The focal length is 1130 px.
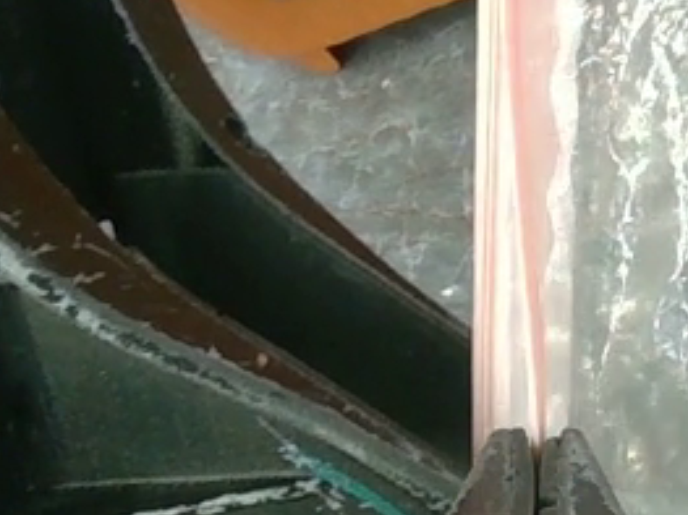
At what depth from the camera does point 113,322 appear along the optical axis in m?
0.152

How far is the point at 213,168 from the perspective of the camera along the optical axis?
0.198 meters

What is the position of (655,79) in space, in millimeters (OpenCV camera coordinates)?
(91, -52, 323)

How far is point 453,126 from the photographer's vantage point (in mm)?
437

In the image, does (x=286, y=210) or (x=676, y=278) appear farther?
(x=676, y=278)

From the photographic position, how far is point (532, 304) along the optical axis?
159 mm

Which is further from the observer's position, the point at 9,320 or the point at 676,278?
the point at 676,278

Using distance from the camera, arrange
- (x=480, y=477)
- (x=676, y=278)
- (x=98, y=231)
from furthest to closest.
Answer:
1. (x=676, y=278)
2. (x=98, y=231)
3. (x=480, y=477)

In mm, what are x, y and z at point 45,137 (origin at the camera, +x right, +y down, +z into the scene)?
(-47, -19, 196)

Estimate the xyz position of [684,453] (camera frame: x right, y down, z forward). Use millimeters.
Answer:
(92, 53, 292)

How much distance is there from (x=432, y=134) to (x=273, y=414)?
0.296 metres

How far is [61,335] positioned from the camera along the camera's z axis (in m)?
0.164

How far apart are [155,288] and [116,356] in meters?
0.012

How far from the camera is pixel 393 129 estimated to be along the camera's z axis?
458mm

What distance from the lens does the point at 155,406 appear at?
0.543 feet

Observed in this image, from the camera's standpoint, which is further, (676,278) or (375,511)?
(676,278)

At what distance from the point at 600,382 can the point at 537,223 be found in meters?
0.152

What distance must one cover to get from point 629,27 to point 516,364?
199 millimetres

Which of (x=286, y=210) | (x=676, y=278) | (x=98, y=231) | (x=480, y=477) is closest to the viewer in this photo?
(x=480, y=477)

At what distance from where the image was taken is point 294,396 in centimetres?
15.9

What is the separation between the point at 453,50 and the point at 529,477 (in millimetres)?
348

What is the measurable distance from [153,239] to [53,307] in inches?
2.08

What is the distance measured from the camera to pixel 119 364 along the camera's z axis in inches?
6.46
